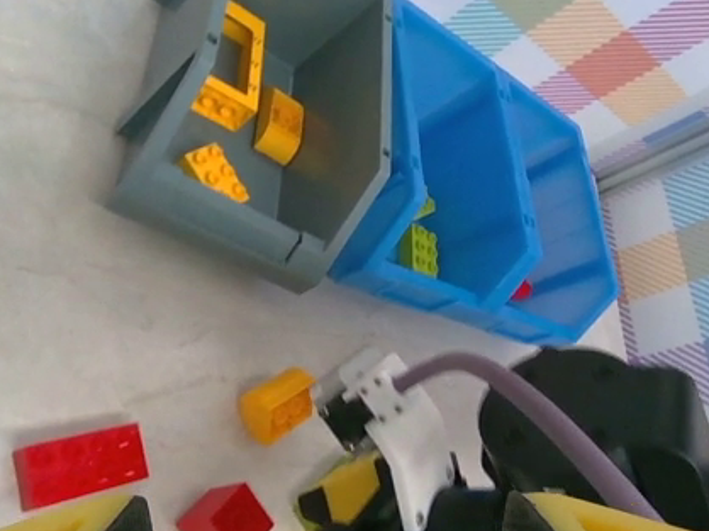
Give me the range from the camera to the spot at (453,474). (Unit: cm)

31.8 centimeters

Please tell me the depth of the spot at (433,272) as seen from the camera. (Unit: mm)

612 millimeters

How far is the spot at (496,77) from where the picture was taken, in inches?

25.1 inches

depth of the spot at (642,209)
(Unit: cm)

104.5 centimeters

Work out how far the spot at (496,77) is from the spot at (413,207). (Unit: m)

0.229 meters

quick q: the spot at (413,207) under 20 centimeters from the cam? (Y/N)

N

